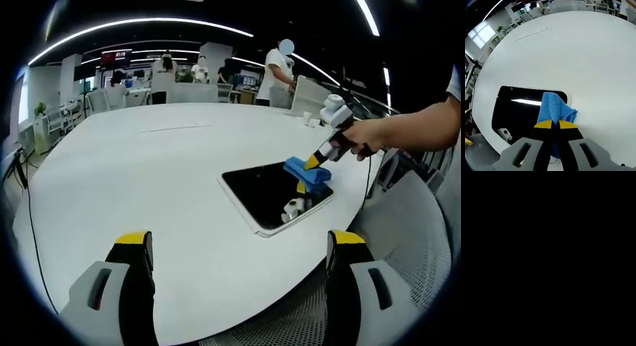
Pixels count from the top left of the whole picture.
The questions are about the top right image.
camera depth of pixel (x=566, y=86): 6 in
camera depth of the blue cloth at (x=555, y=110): 4 in
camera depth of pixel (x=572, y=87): 6 in
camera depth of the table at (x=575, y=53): 7 in
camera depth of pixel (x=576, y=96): 5 in
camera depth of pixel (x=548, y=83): 7 in
